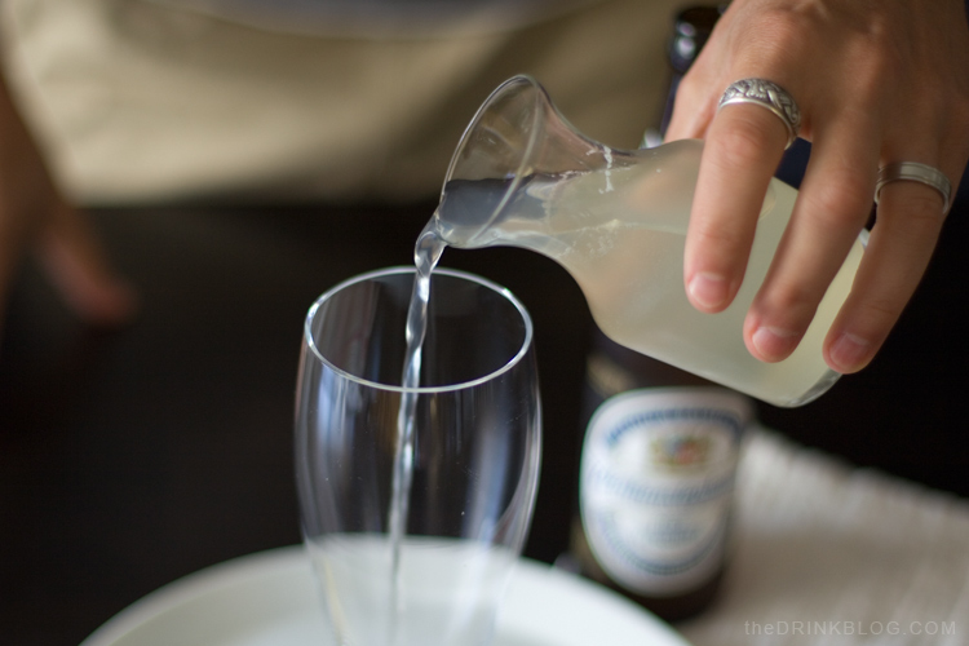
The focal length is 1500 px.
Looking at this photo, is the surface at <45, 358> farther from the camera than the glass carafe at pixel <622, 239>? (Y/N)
Y

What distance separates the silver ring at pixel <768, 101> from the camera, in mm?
The camera is separated from the silver ring at pixel <768, 101> by 419 mm.

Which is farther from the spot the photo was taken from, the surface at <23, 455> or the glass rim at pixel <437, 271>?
Out of the surface at <23, 455> and the glass rim at pixel <437, 271>, the one further from the camera is the surface at <23, 455>.

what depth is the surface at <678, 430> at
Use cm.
From the viewpoint of this photo, the surface at <678, 430> is 49.4 cm away.

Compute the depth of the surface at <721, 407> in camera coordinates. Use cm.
The estimated depth of the surface at <721, 407> from the camera is 49.3 cm.

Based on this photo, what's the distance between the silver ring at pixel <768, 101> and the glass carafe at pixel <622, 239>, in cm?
The distance from the silver ring at pixel <768, 101> to the glass carafe at pixel <622, 239> is 5.6 cm.

